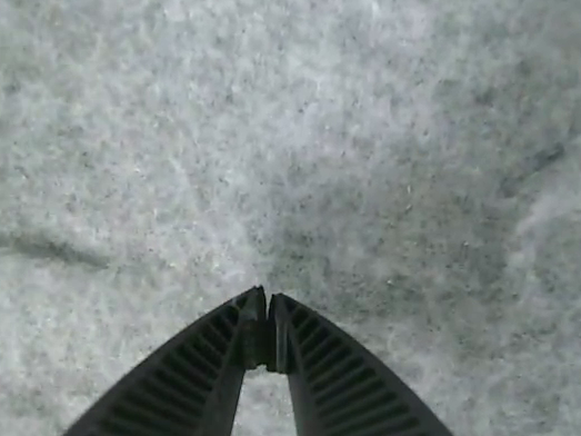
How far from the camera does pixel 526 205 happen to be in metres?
0.12

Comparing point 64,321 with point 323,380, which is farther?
point 64,321

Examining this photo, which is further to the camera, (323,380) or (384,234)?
(384,234)

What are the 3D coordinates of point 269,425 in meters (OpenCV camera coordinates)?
(-0.006, 0.055, 0.132)

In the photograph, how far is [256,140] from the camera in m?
0.12

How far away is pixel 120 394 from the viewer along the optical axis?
8.6 cm

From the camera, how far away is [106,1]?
0.12 metres

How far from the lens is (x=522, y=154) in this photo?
0.399ft

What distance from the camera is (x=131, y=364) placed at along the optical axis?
13.2 centimetres

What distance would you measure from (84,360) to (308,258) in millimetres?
64

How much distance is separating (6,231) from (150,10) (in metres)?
0.07

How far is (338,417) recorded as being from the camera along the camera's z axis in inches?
3.34

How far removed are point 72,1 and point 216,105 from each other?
4.1 centimetres

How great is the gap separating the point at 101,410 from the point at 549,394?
109 mm

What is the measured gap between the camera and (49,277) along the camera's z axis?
0.13 metres

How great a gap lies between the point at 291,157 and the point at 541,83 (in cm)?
6.3

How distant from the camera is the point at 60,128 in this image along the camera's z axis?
0.13 m

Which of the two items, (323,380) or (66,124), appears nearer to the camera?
(323,380)

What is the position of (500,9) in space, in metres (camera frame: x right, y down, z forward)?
(0.050, -0.049, 0.118)

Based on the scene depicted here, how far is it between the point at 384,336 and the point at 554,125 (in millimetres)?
67

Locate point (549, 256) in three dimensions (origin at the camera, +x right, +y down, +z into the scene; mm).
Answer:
(65, 10, 124)
